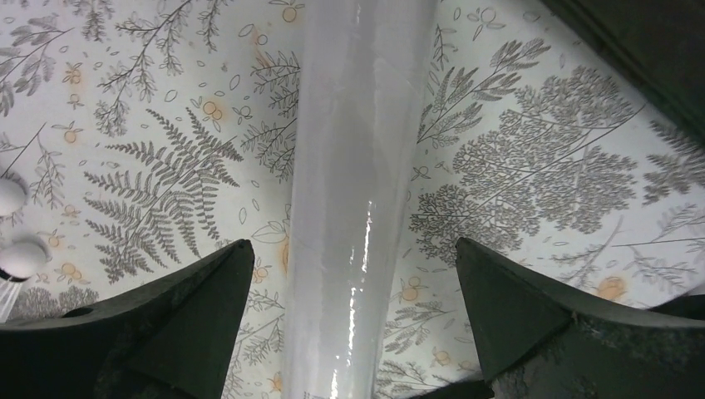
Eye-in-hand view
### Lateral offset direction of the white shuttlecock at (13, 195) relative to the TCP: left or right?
left

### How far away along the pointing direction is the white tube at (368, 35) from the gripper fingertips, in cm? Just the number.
8.4

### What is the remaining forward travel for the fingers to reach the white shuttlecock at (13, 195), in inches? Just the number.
3.4

